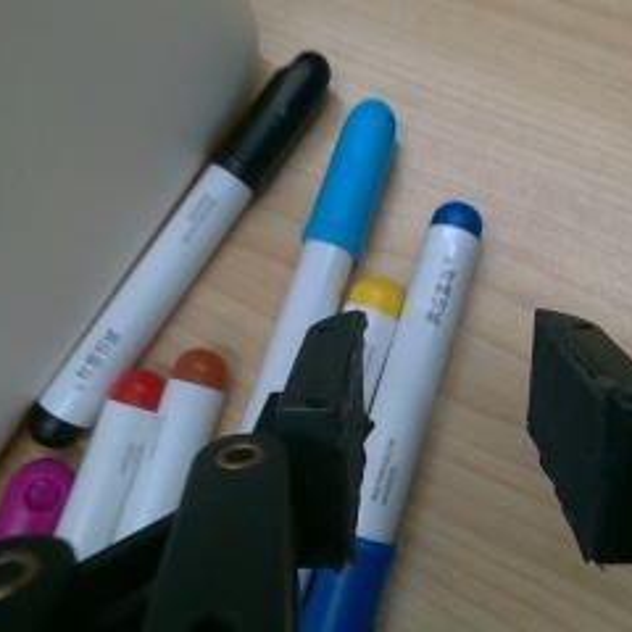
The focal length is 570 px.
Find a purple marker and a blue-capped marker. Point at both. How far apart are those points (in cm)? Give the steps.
Purple marker: at (30, 509), depth ≈ 14.2 cm
Blue-capped marker: at (335, 230), depth ≈ 15.3 cm
Difference in the image plane ≈ 10.4 cm
Depth difference = 15.3 − 14.2 = 1.1 cm
Total distance = √(difference in the image plane² + depth difference²) = √(10.4² + 1.1²) = 10.5 cm
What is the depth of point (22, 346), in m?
0.14
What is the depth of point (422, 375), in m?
0.14
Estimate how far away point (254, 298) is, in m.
0.17
